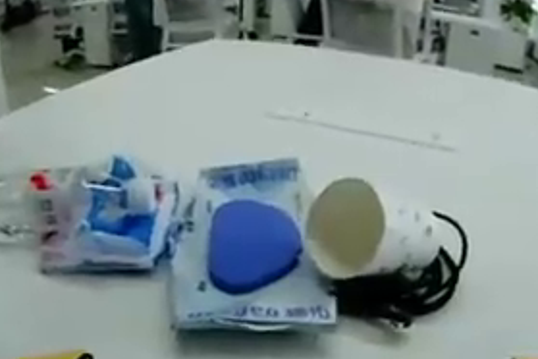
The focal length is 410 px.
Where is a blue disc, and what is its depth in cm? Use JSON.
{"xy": [255, 234], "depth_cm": 32.7}
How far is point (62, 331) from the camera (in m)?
0.235
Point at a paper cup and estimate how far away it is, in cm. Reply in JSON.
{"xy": [361, 232], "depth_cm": 25.6}
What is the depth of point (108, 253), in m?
0.280
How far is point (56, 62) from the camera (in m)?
4.269
